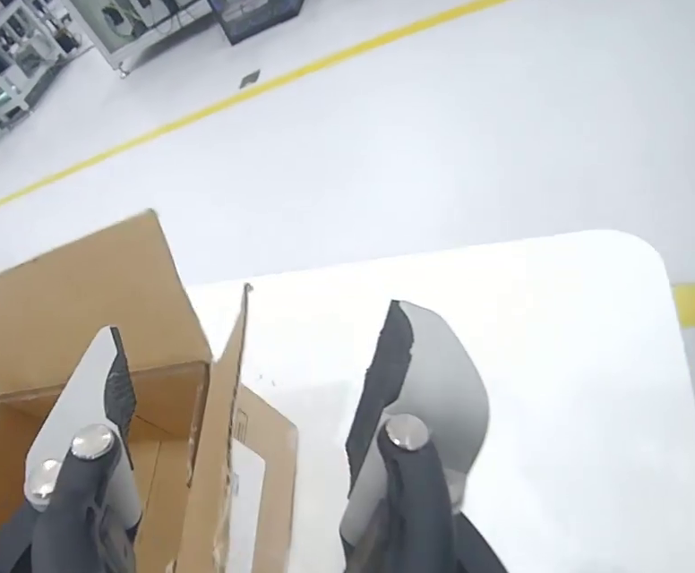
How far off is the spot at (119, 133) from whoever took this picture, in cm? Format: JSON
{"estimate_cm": 278.5}
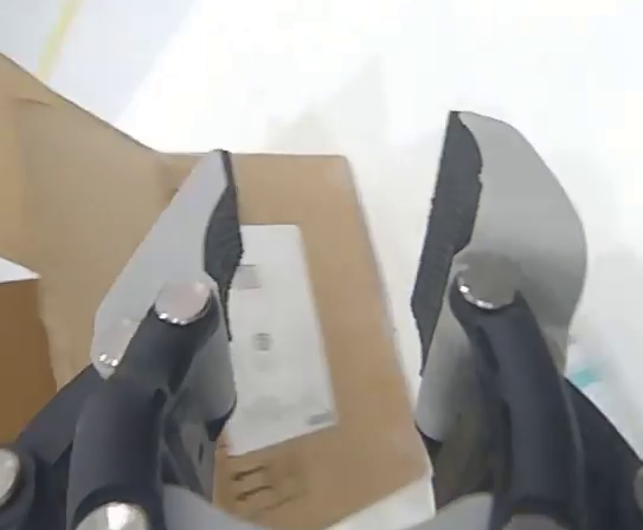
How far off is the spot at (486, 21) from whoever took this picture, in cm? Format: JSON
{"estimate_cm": 32.7}
